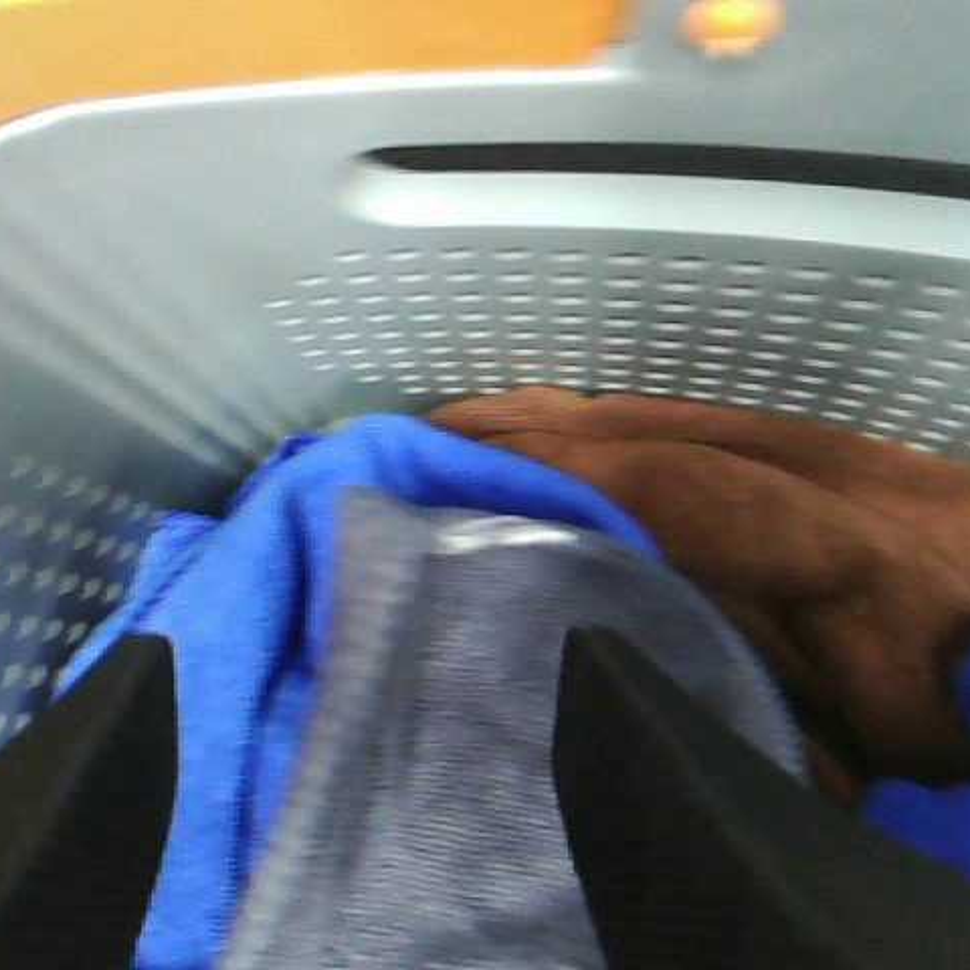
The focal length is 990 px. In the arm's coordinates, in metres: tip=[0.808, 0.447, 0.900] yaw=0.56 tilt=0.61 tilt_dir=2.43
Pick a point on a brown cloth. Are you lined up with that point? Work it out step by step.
Brown cloth: pixel (770, 524)
Where the gripper would land if lowered vertically: (429, 689)
Error right in the picture ≈ 0.070 m
Error up in the picture ≈ 0.035 m
Picture right, in the arm's axes = (cos(yaw), sin(yaw)) = (cos(0.56), sin(0.56)) = (0.847, 0.531)
Picture up, in the arm's axes = (-sin(yaw), cos(yaw)) = (-0.531, 0.847)
Move = error right × picture right + error up × picture up = 0.070 × (0.847, 0.531) + 0.035 × (-0.531, 0.847) = (0.041, 0.067) m
Target = tip + move = (0.808, 0.447) + (0.041, 0.067) = (0.849, 0.514) m
Distance to move = √(0.041² + 0.067²) = 0.079 m
Lined up (within 0.02 m)? 0.079 ≥ 0.02, so no
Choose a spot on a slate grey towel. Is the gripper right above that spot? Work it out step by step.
Slate grey towel: pixel (469, 748)
Where the gripper would land if lowered vertically: (429, 689)
Error right in the picture ≈ 0.008 m
Error up in the picture ≈ -0.011 m
Picture right, in the arm's axes = (cos(yaw), sin(yaw)) = (cos(0.56), sin(0.56)) = (0.847, 0.531)
Picture up, in the arm's axes = (-sin(yaw), cos(yaw)) = (-0.531, 0.847)
Move = error right × picture right + error up × picture up = 0.008 × (0.847, 0.531) + (-0.011) × (-0.531, 0.847) = (0.013, -0.005) m
Target = tip + move = (0.808, 0.447) + (0.013, -0.005) = (0.821, 0.442) m
Distance to move = √(0.013² + (-0.005)²) = 0.014 m
Lined up (within 0.02 m)? 0.014 < 0.02, so yes
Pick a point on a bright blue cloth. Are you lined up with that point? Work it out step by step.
Bright blue cloth: pixel (308, 508)
Where the gripper would land if lowered vertically: (429, 689)
Error right in the picture ≈ -0.025 m
Error up in the picture ≈ 0.035 m
Picture right, in the arm's axes = (cos(yaw), sin(yaw)) = (cos(0.56), sin(0.56)) = (0.847, 0.531)
Picture up, in the arm's axes = (-sin(yaw), cos(yaw)) = (-0.531, 0.847)
Move = error right × picture right + error up × picture up = -0.025 × (0.847, 0.531) + 0.035 × (-0.531, 0.847) = (-0.040, 0.016) m
Target = tip + move = (0.808, 0.447) + (-0.040, 0.016) = (0.768, 0.463) m
Distance to move = √((-0.040)² + 0.016²) = 0.043 m
Lined up (within 0.02 m)? 0.043 ≥ 0.02, so no
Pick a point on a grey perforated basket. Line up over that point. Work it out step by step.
Grey perforated basket: pixel (126, 304)
Where the gripper would land if lowered vertically: (429, 689)
Error right in the picture ≈ -0.053 m
Error up in the picture ≈ 0.068 m
Picture right, in the arm's axes = (cos(yaw), sin(yaw)) = (cos(0.56), sin(0.56)) = (0.847, 0.531)
Picture up, in the arm's axes = (-sin(yaw), cos(yaw)) = (-0.531, 0.847)
Move = error right × picture right + error up × picture up = -0.053 × (0.847, 0.531) + 0.068 × (-0.531, 0.847) = (-0.081, 0.029) m
Target = tip + move = (0.808, 0.447) + (-0.081, 0.029) = (0.727, 0.476) m
Distance to move = √((-0.081)² + 0.029²) = 0.086 m
Lined up to begin with (within 0.02 m)? 0.086 ≥ 0.02, so no
